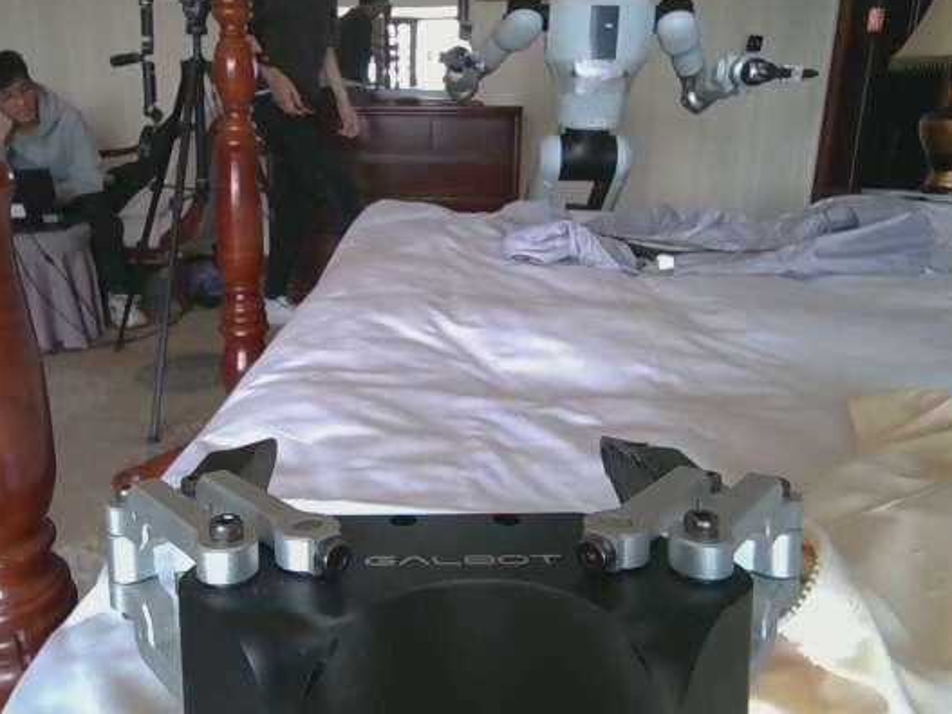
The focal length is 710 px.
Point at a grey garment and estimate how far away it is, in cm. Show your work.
Location: (846, 234)
Edges: (504, 245), (932, 233)
Apparent size = sqrt((932 - 504)^2 + (245 - 233)^2) = 428 px
Actual size: about 70.2 cm
Distance from the camera = focal length * actual size / apparent size = 710 * 70.2 / 428 = 116.5 cm
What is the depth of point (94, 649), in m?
0.34
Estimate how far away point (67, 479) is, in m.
1.72
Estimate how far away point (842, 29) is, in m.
3.41
